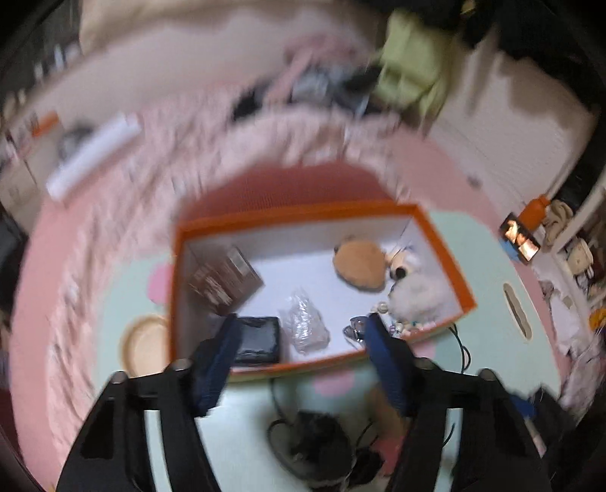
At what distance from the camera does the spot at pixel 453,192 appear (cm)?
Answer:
About 61.8 centimeters
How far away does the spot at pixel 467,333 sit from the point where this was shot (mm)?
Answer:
About 216 millimeters
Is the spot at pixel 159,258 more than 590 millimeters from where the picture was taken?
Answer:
No
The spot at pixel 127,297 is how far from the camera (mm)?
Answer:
About 215 millimeters
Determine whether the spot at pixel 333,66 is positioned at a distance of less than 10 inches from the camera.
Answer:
No
